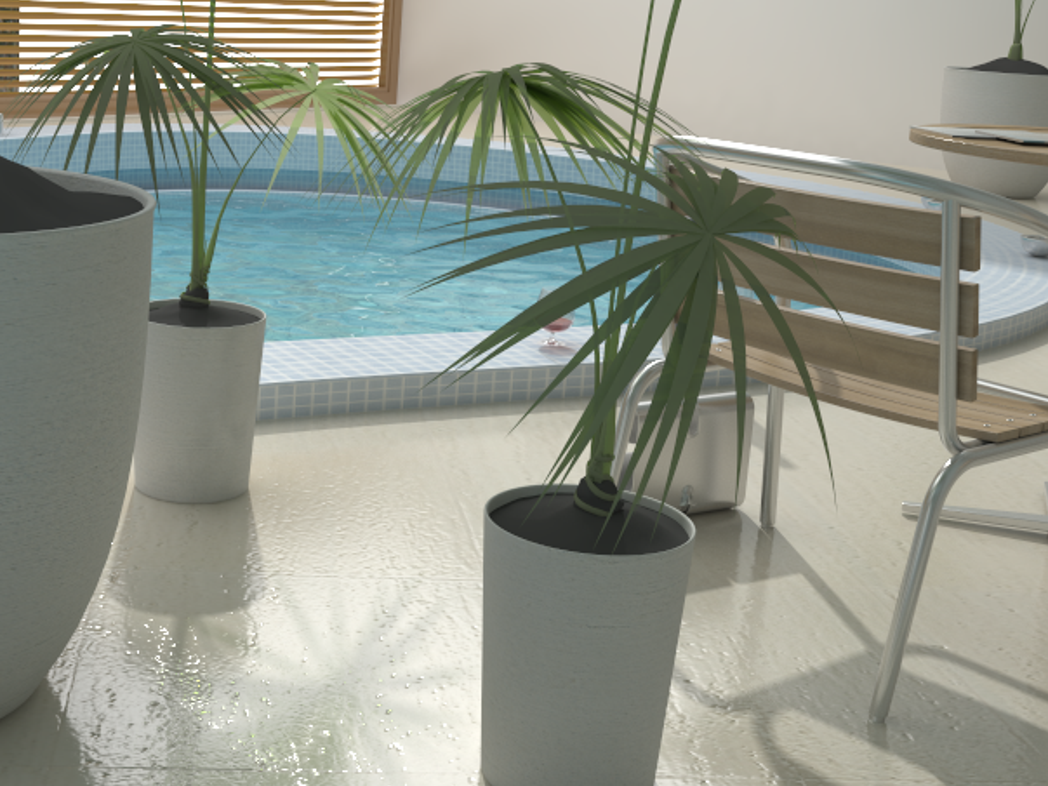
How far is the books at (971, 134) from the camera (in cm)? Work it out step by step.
Opposite edges: (921, 129), (1028, 135)
True size: about 19.1 cm
Size in the image = sqrt((1028 - 921)^2 + (135 - 129)^2) = 107 px
Focal length: about 1540 px
Depth = focal length * true size / size in the image = 1540 * 19.1 / 107 = 274.9 cm
